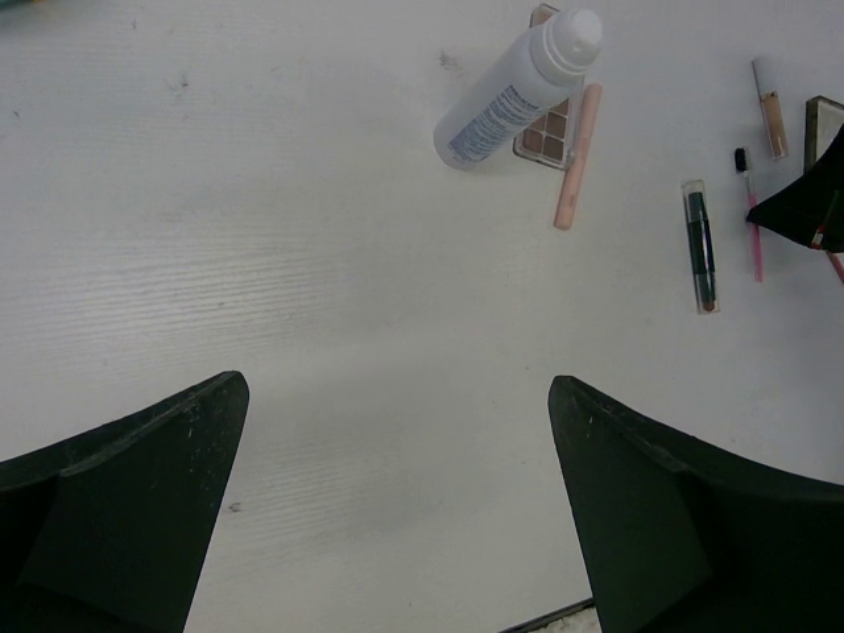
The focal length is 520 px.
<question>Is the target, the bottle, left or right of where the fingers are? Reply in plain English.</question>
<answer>Relative to my fingers, the bottle is on my right.</answer>
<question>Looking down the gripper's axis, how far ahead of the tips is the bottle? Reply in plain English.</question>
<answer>The axial distance from the jaws to the bottle is 193 millimetres.</answer>
